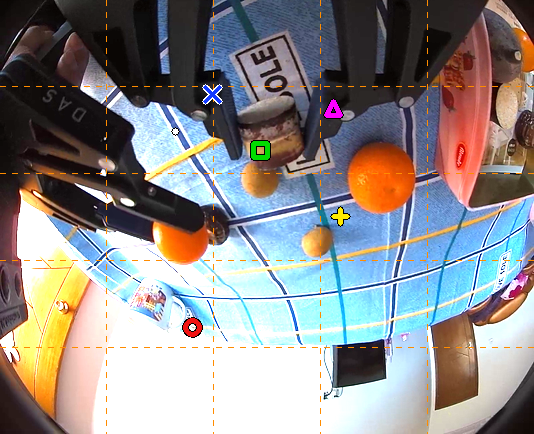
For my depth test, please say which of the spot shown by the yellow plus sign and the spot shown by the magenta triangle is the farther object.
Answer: the spot shown by the yellow plus sign
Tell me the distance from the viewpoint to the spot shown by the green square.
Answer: 10.0 cm
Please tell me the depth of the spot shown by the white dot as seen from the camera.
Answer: 13.1 cm
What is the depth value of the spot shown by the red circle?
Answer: 36.1 cm
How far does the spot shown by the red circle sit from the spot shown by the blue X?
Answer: 45.1 cm
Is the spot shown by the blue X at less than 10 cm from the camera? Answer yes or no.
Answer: yes
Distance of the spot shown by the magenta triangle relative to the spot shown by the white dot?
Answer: 11.2 cm
